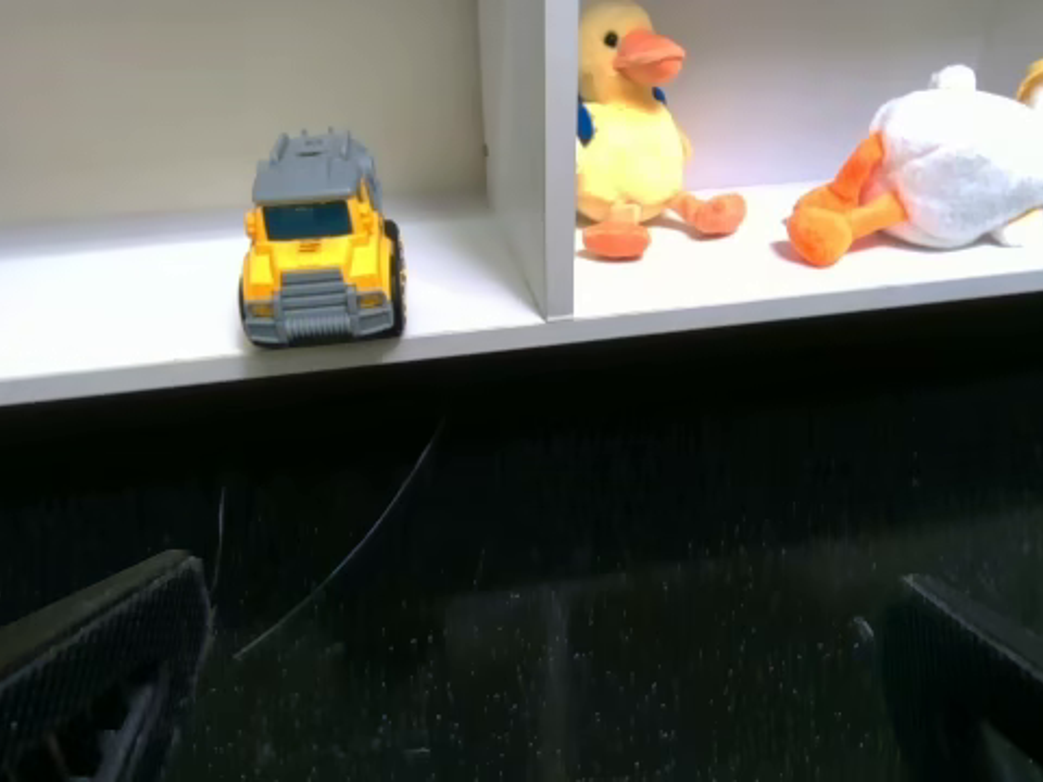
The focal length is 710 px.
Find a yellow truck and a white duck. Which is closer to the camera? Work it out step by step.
Yellow truck: pixel (327, 261), depth ≈ 25.9 cm
White duck: pixel (968, 155), depth ≈ 32.1 cm
Comparison: 25.9 < 32.1
Closer to the camera: yellow truck
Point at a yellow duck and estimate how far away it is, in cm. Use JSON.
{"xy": [631, 144], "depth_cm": 35.5}
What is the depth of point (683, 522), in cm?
33.3
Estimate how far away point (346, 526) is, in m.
0.34
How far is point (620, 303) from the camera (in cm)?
31.3
